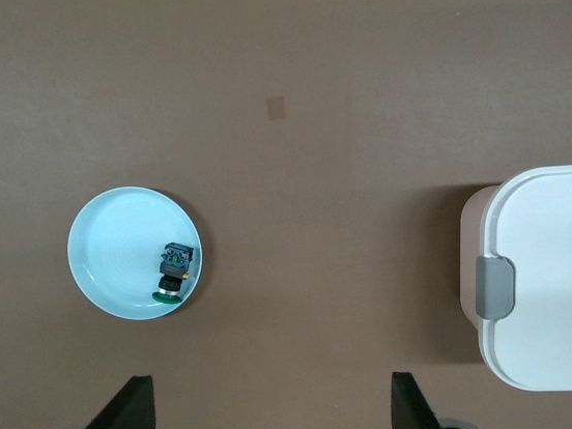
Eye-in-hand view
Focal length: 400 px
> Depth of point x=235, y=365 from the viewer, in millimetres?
The camera is 578 millimetres from point x=235, y=365.
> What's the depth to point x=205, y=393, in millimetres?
Its depth is about 585 millimetres.
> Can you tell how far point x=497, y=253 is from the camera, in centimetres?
Somewhere near 39.4 centimetres.
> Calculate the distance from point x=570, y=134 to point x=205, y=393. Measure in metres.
approx 0.625 metres
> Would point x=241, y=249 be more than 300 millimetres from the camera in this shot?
Yes.
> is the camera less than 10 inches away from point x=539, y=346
No.
